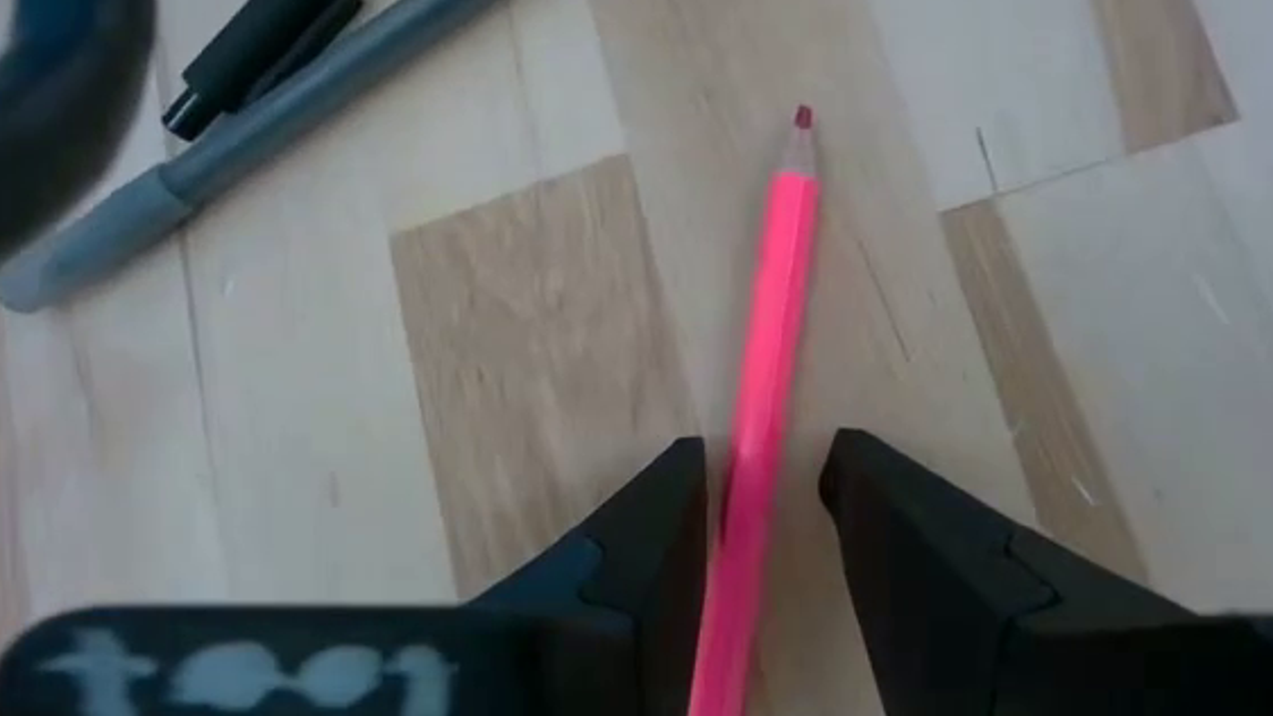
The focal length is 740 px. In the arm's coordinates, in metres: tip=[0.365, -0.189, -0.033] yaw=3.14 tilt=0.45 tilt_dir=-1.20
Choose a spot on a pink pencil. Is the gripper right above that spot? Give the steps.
Pink pencil: at (759, 384)
Going straight down, the gripper lands at: (782, 471)
Offset right in the picture ≈ 0.000 m
Offset up in the picture ≈ 0.013 m
Picture right, in the arm's axes = (cos(yaw), sin(yaw)) = (cos(3.14), sin(3.14)) = (-1.000, 0.002)
Picture up, in the arm's axes = (-sin(yaw), cos(yaw)) = (-0.002, -1.000)
Move = offset right * picture right + offset up * picture up = 0.000 * (-1.000, 0.002) + 0.013 * (-0.002, -1.000) = (0.000, -0.013) m
Goal = tip + move = (0.365, -0.189) + (0.000, -0.013) = (0.365, -0.202) m
Length of the move = sqrt(0.000^2 + (-0.013)^2) = 0.013 m
Lined up (within 0.02 m)? 0.013 < 0.02, so yes
